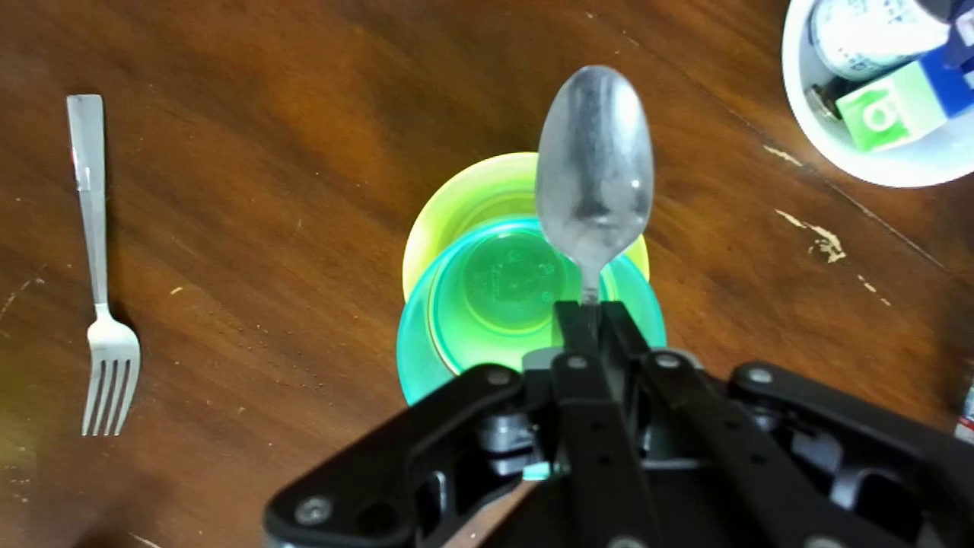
With the gripper opened to 0.02 m, will the spoon fit between the fingers? Answer yes or no.
=> no
how far between the white bowl @ column 886, row 171 and the spoon @ column 596, row 163
Answer in m. Answer in a sentence.
=> The distance of the white bowl from the spoon is about 0.209 m.
how long is the spoon actually, not in the image
Answer in m. Answer in a sentence.
=> The length of the spoon is about 0.069 m.
What distance is the white bowl from the camera at? Answer in m. Answer in a sentence.
=> From the look of it, the white bowl is 0.280 m from the camera.
Tell me the distance from the viewpoint to the spoon. Answer in m. Answer in a sentence.
=> The distance from the camera to the spoon is 0.159 m.
